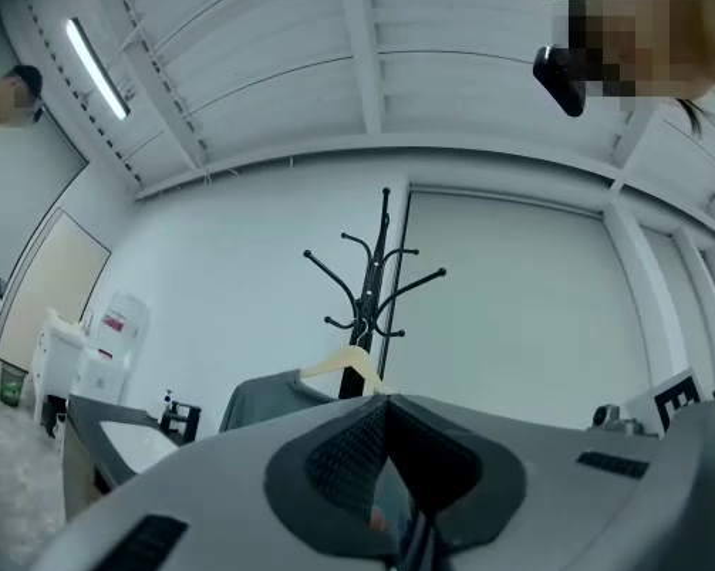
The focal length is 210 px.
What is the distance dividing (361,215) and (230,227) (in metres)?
1.009

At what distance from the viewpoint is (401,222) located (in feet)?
4.108

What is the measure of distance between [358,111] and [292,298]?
146.3 cm

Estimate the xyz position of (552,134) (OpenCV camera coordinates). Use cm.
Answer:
(138.7, -115.6, 101.0)

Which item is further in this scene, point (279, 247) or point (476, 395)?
point (279, 247)

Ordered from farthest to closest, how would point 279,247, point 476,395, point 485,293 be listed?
point 279,247, point 485,293, point 476,395

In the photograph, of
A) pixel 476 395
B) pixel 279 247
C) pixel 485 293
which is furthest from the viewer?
pixel 279 247

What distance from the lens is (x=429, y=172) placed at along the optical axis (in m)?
1.372

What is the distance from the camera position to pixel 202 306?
1.192 metres

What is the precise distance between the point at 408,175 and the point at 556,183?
1096 mm

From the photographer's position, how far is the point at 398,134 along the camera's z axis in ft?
4.255

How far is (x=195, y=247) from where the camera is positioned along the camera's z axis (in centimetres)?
151.1

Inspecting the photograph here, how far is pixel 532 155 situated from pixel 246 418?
2007mm

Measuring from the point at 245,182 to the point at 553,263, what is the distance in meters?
2.510

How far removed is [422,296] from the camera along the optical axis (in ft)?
3.611

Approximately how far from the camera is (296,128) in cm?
161.7

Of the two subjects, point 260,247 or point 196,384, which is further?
point 260,247

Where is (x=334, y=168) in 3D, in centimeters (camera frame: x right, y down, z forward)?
(-19.0, -90.2, 155.1)

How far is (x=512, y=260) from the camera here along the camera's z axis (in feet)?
3.543

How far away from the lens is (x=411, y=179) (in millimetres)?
1467

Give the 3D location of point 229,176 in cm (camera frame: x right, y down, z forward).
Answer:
(-133.8, -111.6, 196.5)

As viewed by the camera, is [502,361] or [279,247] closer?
[502,361]

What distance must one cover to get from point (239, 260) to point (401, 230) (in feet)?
3.373
